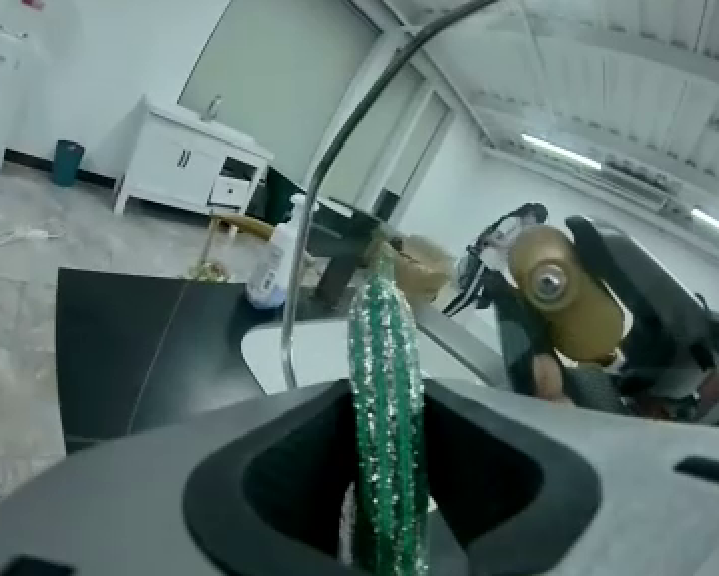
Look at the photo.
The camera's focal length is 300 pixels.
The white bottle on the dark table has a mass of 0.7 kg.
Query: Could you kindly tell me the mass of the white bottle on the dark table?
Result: The white bottle has a mass of 0.7 kg.
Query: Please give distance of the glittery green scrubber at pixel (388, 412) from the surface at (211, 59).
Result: 290 cm
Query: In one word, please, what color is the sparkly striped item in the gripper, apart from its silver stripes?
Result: Green
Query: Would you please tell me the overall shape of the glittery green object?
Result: Long and narrow
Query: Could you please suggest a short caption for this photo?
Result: Robot gripper view of a workroom
